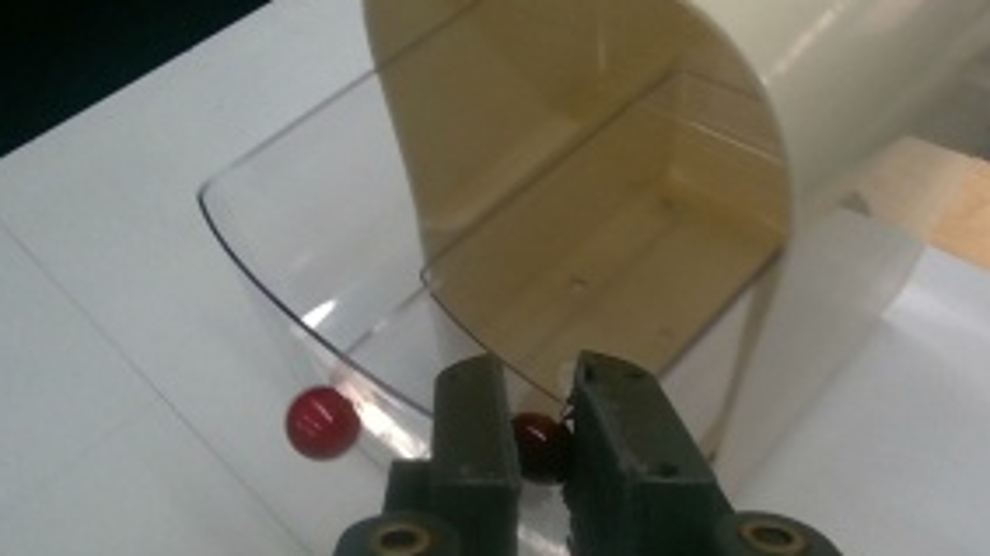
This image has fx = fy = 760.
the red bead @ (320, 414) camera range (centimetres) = 17
